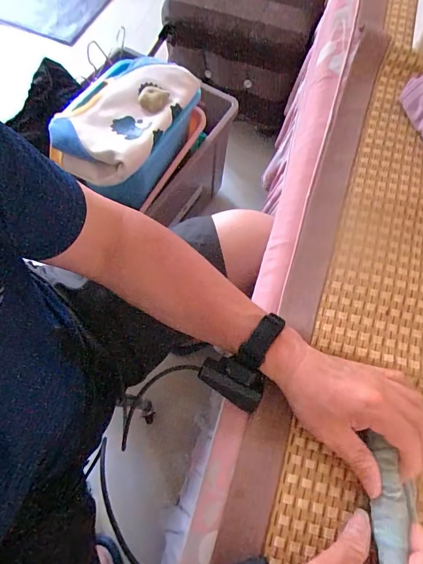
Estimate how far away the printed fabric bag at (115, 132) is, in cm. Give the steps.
Opposite edges: (178, 65), (94, 190)
Actual size ≈ 29.8 cm
Size in pixels = √((178 − 94)² + (190 − 65)²) = 151 px
Focal length ≈ 360 px
Depth = focal length × actual size / size in pixels = 360 × 29.8 / 151 = 71.0 cm
